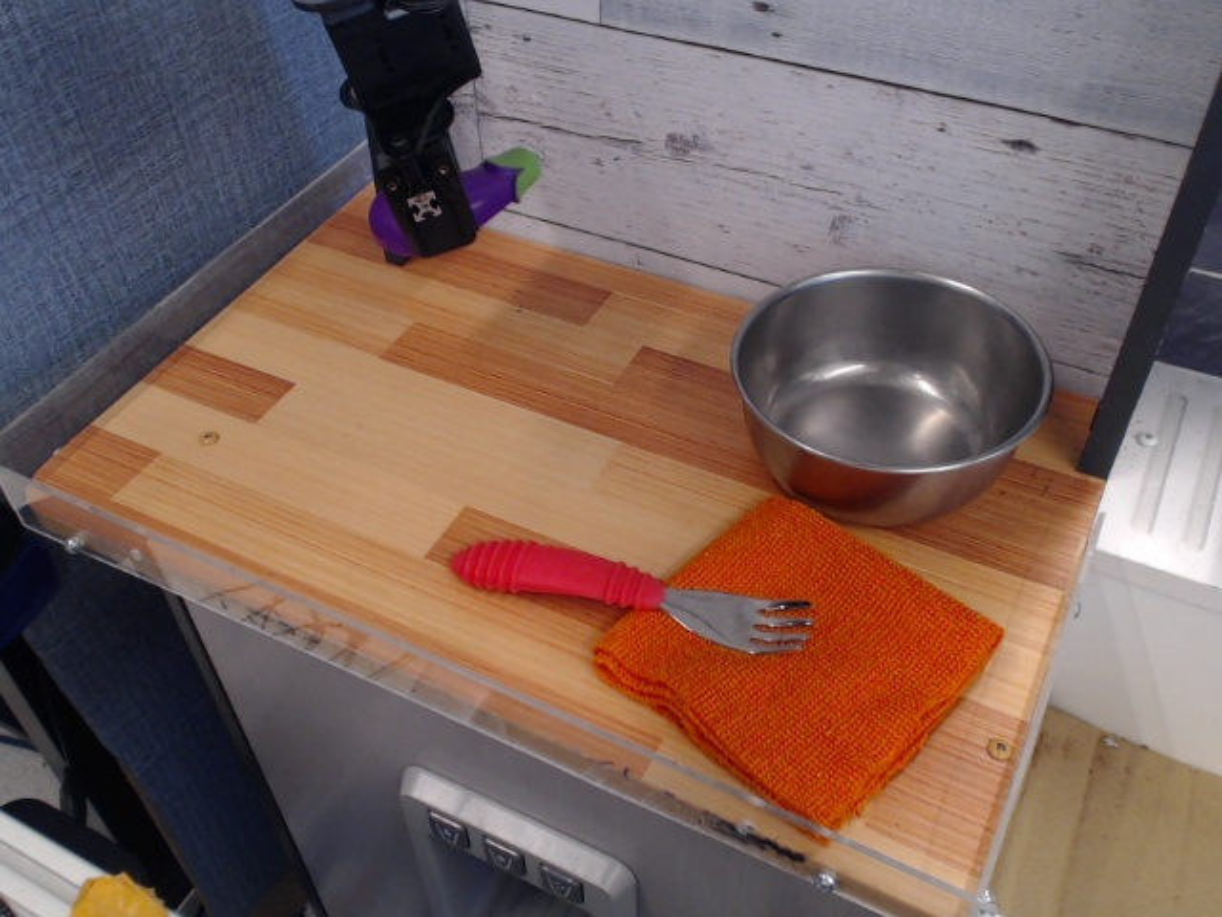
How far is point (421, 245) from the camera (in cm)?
46.1
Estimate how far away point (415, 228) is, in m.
0.455
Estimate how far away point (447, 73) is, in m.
0.427
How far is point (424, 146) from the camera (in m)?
0.431
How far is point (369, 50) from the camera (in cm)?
41.3
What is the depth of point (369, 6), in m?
0.401
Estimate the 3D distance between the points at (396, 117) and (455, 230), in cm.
5.7
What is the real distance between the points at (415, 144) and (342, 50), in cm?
4.3
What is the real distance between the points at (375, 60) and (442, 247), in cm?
8.0
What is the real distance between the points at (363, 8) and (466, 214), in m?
0.085
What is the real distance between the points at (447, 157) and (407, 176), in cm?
2.1
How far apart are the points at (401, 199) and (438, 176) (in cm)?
1.7
